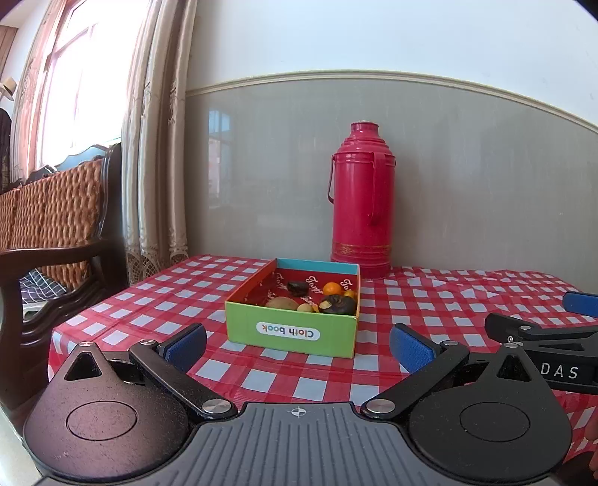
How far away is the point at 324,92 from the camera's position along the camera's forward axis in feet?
2.204

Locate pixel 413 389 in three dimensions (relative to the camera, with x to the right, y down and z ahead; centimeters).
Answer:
(3.1, 3.6, 6.6)

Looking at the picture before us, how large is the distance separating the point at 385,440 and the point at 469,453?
19 millimetres

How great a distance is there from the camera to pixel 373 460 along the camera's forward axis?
43 mm

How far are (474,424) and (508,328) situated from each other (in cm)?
11.9

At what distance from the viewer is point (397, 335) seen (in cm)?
12.8

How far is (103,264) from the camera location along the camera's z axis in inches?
28.13

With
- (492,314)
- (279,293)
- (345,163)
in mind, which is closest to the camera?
(492,314)

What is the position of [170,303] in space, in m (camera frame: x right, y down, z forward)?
(-0.224, 0.079, 0.445)

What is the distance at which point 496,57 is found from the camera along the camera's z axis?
1.725 ft

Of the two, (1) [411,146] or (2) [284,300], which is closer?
(2) [284,300]

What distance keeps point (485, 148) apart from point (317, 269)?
23.13 inches

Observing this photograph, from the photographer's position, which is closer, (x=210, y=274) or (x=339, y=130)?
(x=210, y=274)

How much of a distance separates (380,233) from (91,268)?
0.856m

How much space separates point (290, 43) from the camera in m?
0.659

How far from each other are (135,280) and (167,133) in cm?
45.0

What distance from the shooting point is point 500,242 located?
2.133 feet

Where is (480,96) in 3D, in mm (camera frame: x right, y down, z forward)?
(517, -461, 570)

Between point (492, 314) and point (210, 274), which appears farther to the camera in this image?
point (210, 274)

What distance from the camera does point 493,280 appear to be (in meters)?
0.559

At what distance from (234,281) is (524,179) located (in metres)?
0.840

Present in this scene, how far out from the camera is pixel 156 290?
497 mm

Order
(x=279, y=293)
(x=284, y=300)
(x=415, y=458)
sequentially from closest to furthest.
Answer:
1. (x=415, y=458)
2. (x=284, y=300)
3. (x=279, y=293)
